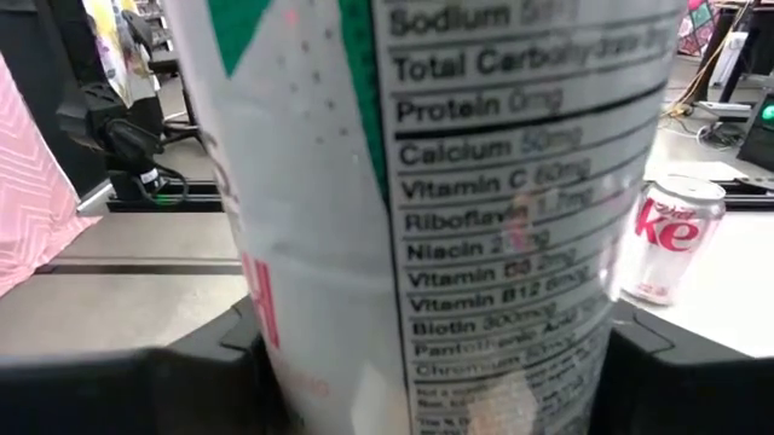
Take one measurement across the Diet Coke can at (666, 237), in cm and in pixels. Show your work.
True span ≈ 12.6 cm
Endpoints: (637, 296), (696, 179)
Span in pixels = √((696 − 637)² + (296 − 179)²) = 131 px
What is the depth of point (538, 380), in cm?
5.6
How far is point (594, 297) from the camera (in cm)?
5.6
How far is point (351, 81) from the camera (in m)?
0.041
